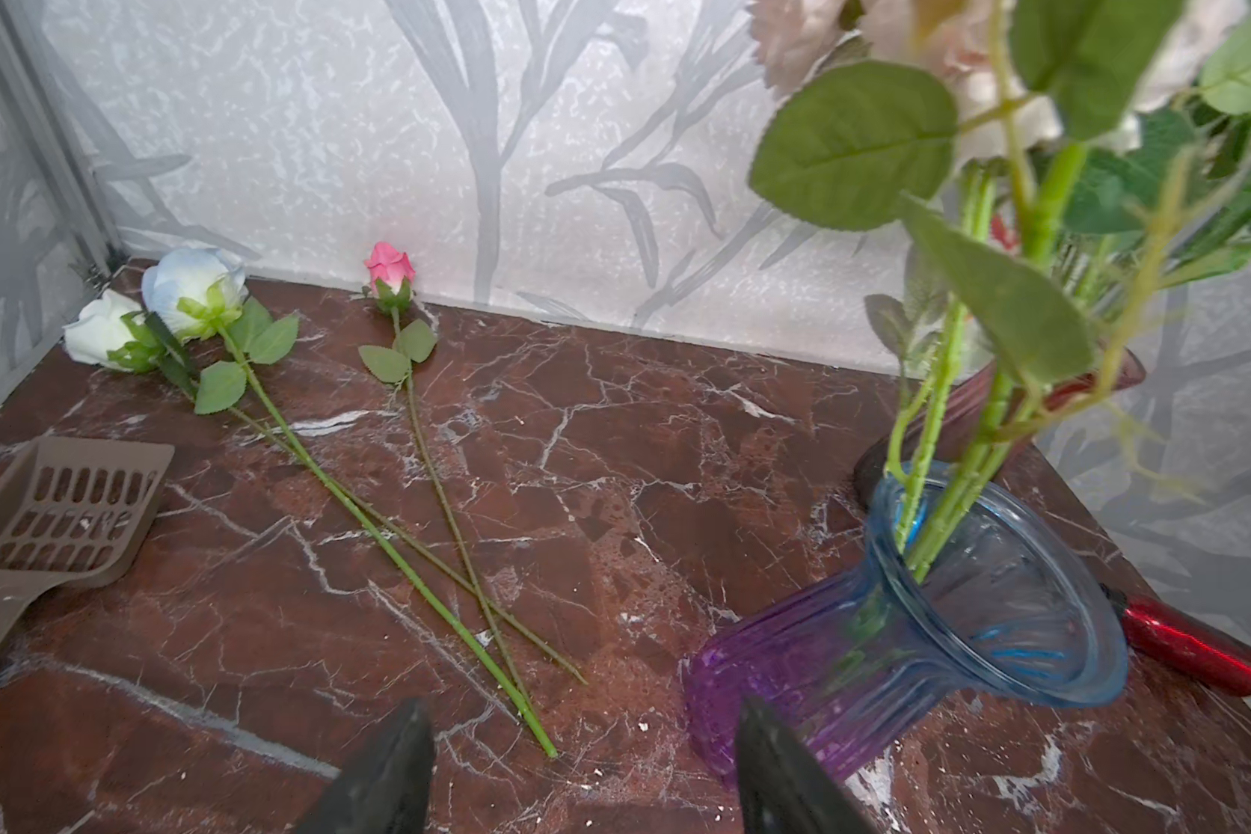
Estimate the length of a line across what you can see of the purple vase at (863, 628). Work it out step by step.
Actual span ≈ 23.0 cm
Edges: (685, 680), (1084, 564)
Apparent span = sqrt((1084 - 685)^2 + (680 - 564)^2) = 416 px
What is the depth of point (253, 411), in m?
0.433
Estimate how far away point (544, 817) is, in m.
0.301
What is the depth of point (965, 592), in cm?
24.2
